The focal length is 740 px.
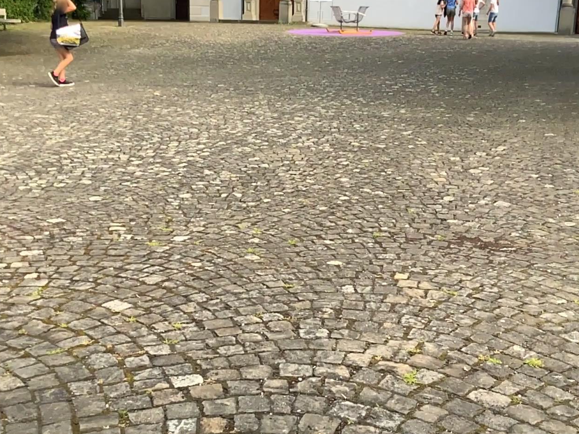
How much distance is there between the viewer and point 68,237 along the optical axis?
4.01m

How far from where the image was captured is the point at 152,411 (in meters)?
2.12

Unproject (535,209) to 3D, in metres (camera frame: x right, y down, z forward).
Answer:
(1.60, -0.05, 4.82)

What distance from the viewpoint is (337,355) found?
2535mm

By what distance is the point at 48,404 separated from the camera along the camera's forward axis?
7.05 ft

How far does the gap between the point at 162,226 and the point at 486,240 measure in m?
1.83

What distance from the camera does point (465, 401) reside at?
7.32 feet

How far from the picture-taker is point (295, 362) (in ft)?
8.11

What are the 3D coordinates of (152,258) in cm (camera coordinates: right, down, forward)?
(-68, 20, 367)

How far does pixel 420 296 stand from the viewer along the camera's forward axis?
3.18 metres

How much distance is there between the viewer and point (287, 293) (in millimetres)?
3196

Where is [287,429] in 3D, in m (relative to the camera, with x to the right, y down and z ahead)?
(0.00, 0.58, 2.03)

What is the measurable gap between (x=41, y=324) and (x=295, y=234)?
172cm

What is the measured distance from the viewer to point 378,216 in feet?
15.0

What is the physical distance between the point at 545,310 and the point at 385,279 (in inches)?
28.5
